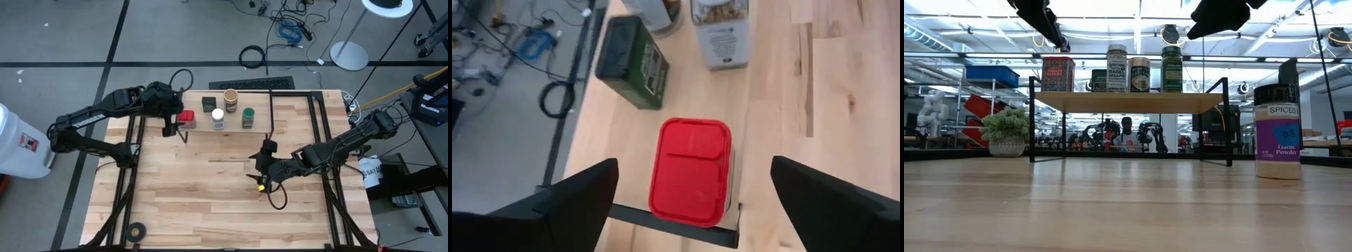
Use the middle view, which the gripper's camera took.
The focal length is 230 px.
> Please check if the fingers are aligned to the red tin located at (689, 170) within 0.03 m. (Y/N)
Y
> The red tin located at (689, 170) — how far ahead of the fingertips along the approach axis?
Approximately 0.027 m
